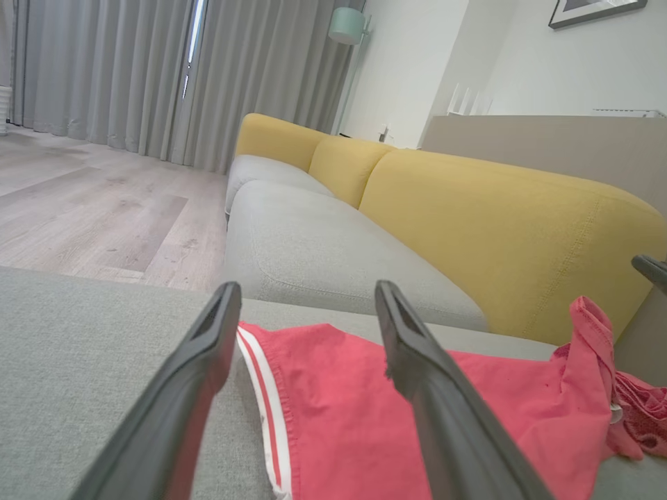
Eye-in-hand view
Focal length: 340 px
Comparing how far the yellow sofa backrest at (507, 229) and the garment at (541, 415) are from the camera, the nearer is the garment.
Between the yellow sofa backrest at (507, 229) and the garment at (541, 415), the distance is 63 cm.
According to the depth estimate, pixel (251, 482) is 19 cm from the camera.
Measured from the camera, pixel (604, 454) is 33 cm away.
